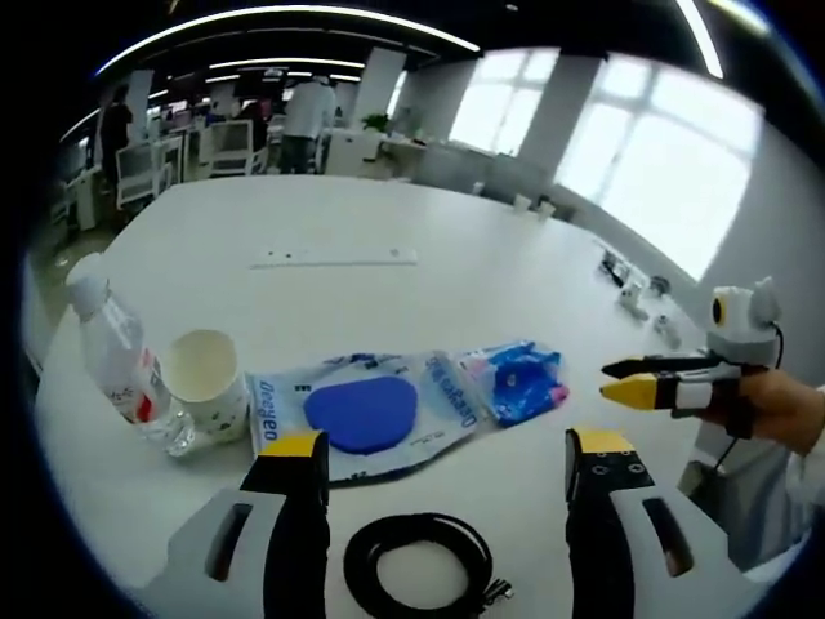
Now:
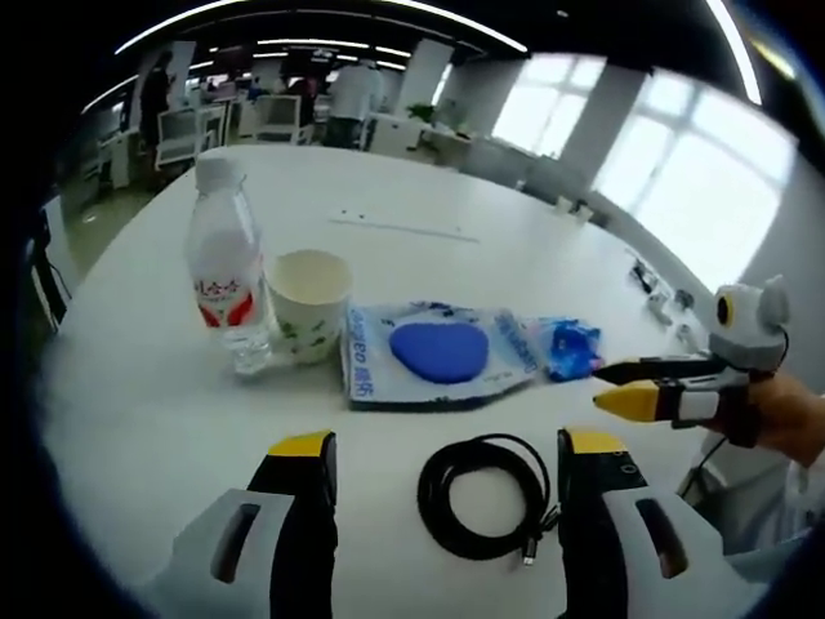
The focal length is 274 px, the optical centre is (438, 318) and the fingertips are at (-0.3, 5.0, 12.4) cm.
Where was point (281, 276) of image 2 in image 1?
[174, 367]
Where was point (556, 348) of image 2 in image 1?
[502, 388]
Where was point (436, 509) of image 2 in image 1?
[366, 586]
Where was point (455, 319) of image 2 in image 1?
[379, 371]
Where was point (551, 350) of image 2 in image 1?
[494, 392]
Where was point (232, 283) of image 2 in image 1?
[126, 389]
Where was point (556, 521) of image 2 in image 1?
[505, 589]
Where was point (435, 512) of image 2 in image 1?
[365, 589]
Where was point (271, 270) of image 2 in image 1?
[165, 361]
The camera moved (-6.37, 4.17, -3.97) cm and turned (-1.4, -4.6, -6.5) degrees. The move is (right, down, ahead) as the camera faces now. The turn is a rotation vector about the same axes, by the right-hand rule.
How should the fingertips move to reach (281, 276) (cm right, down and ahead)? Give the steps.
In image 1: (174, 367)
Lens distortion: too large to triangulate
Depth by eye ≈ 19.4 cm
Right of the camera ≈ -12.8 cm
Down from the camera ≈ -3.4 cm
From the fingertips = (right, down, depth) - fingertips = (-12.8, -3.4, 19.4) - (-0.3, 5.0, 12.4) = (-12.5, -8.4, 7.0) cm
Would the fingertips close on that exact spot? no
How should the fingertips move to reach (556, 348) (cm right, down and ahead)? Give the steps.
In image 1: (502, 388)
Lens distortion: small
Corrected for the turn = (502, 388) rotated by (1.4, 4.6, 6.5) degrees = (517, 390)
Disparity in y = 390 - 348 = 42 px
Pixels from centre = 390 - 318 = 72 px
Depth = (focal length · move down - pixels from centre · move ahead) / disparity = (274 · 4.17 - 72 · (-3.97)) / 42 = (1142.58 - (-285.84)) / 42 = 1428.42 / 42 = 34.0 cm
Right of the camera ≈ 15.6 cm
Down from the camera ≈ 4.0 cm
From the fingertips = (right, down, depth) - fingertips = (15.6, 4.0, 34.0) - (-0.3, 5.0, 12.4) = (15.9, -1.0, 21.6) cm
Would the fingertips close on that exact spot? no
